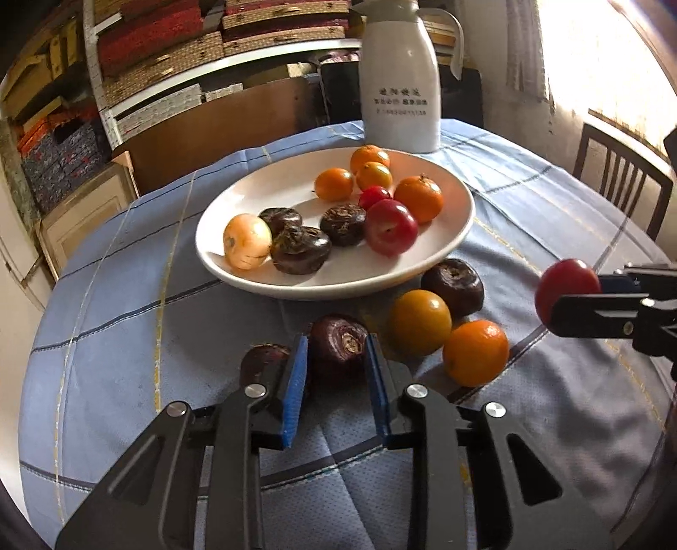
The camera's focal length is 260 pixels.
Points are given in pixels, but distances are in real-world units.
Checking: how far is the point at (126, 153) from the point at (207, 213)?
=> 96.3cm.
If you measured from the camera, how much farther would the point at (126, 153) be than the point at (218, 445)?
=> 65.4cm.
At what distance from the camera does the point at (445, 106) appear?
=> 134.9cm.
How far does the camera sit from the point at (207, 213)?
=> 23.3cm.
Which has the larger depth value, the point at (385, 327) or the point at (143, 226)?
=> The point at (143, 226).
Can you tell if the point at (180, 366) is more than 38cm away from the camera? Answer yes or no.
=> No.
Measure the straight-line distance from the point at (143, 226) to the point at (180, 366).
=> 30.6cm.
